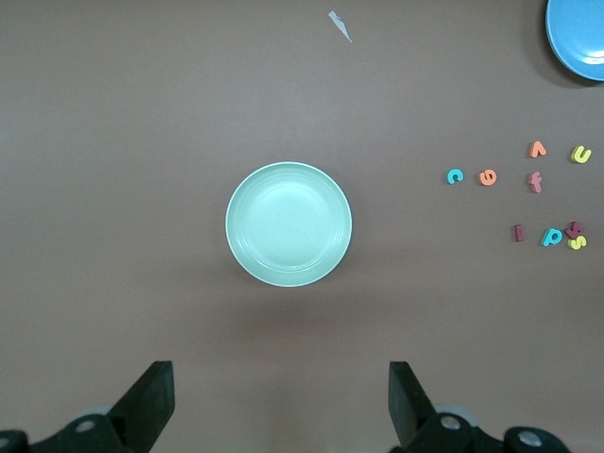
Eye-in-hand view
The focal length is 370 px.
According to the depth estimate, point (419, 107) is 22.5 inches from the camera.
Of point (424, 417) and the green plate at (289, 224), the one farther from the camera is the green plate at (289, 224).
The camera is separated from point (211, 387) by 25.0 inches.
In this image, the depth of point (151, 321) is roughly 24.3 inches.
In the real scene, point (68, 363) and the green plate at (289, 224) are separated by 17.9 inches, point to point.
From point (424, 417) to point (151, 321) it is 23.3 inches.
